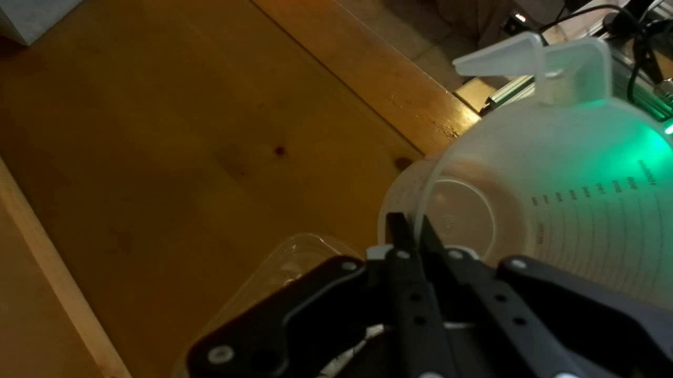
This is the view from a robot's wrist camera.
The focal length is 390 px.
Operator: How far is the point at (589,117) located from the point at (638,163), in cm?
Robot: Approximately 3.3 cm
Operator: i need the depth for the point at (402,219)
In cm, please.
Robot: Approximately 16.0 cm
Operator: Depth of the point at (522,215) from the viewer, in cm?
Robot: Approximately 22.6 cm
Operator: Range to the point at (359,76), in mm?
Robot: Approximately 433 mm
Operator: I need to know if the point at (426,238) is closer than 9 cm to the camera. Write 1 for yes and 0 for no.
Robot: 0
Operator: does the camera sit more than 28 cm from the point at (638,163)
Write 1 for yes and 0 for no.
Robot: 0
